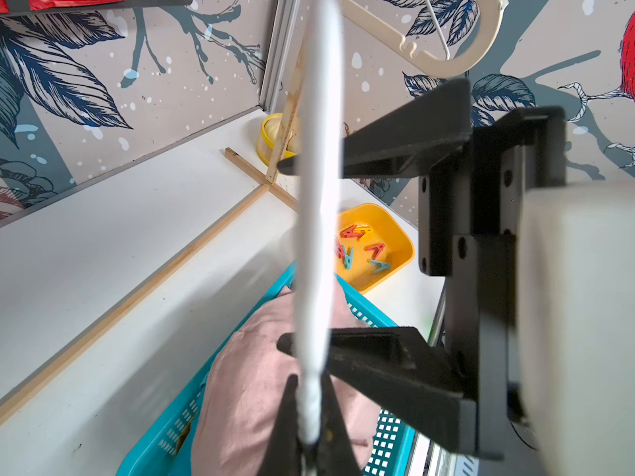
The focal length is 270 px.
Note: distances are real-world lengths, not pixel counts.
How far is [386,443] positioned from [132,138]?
2.320 feet

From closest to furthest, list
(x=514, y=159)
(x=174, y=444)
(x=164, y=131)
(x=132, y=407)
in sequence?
(x=514, y=159), (x=174, y=444), (x=132, y=407), (x=164, y=131)

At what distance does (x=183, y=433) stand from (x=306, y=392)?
33.2 centimetres

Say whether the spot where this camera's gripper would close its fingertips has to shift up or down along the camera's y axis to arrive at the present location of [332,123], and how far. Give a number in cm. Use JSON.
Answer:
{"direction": "up", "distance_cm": 7.3}

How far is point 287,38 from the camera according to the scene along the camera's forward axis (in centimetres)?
73.0

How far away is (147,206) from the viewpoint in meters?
0.511

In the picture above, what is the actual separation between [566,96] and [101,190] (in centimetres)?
91.3

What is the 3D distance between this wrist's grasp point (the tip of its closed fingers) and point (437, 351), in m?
0.071

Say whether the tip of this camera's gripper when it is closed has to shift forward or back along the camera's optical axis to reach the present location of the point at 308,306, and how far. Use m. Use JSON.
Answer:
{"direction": "back", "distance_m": 0.027}

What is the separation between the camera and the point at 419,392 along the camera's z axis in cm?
10.0

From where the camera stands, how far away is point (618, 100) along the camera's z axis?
0.507 metres

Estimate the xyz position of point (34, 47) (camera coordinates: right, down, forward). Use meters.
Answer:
(-0.410, -0.258, 0.356)

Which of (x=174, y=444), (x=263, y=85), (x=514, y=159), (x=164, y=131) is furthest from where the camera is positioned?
(x=263, y=85)

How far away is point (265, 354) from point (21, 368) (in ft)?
1.104

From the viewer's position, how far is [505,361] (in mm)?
91

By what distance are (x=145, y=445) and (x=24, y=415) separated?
0.188 metres

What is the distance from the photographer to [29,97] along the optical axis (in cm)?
38.2

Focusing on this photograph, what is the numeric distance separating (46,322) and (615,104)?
994mm

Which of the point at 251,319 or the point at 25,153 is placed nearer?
the point at 251,319

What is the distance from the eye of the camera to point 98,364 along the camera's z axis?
14.07 inches

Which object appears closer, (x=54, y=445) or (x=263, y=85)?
(x=54, y=445)

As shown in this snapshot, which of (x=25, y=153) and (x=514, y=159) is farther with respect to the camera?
(x=25, y=153)

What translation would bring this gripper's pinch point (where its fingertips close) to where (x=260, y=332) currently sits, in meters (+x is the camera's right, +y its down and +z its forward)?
(-0.059, 0.049, 0.199)

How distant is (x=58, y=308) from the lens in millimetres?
372

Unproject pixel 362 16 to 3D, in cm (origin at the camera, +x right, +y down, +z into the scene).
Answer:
(5.0, -23.2, 29.8)

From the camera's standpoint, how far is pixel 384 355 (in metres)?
0.145

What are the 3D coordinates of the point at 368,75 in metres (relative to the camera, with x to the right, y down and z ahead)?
(0.129, -0.390, 0.689)
